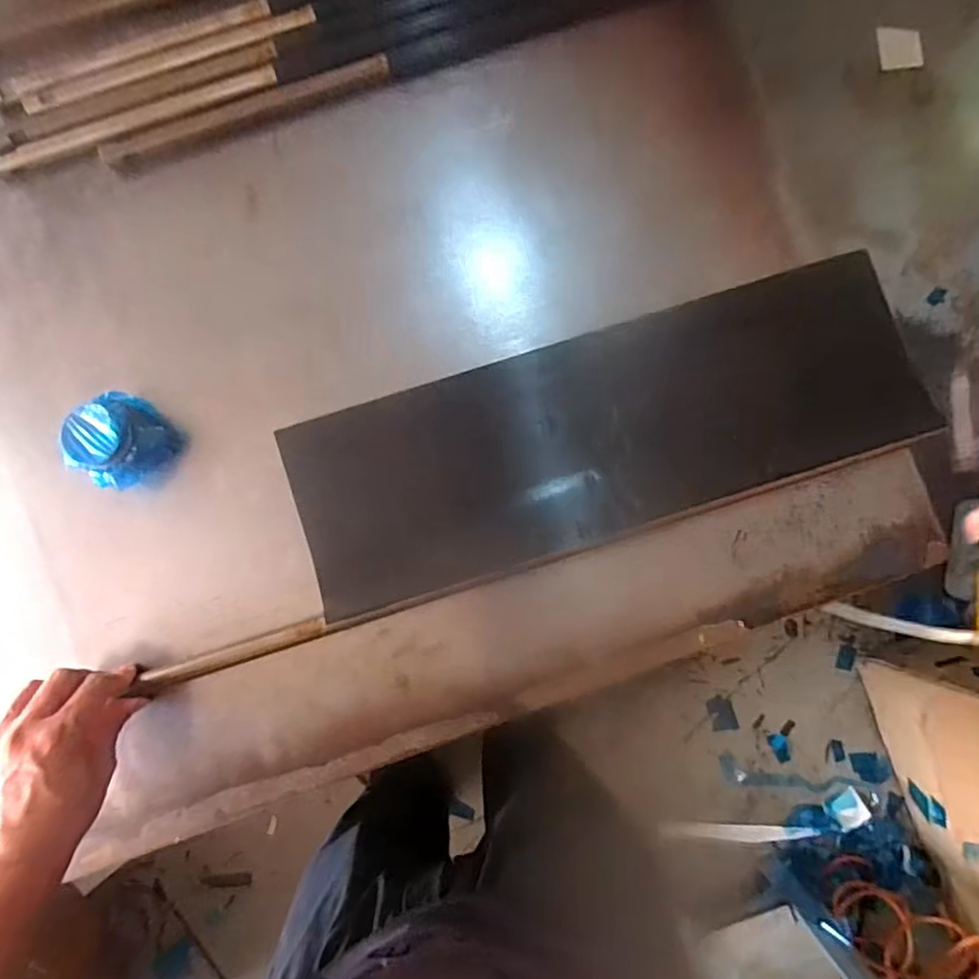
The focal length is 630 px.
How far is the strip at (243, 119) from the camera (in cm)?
54.3
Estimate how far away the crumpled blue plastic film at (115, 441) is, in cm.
51.4
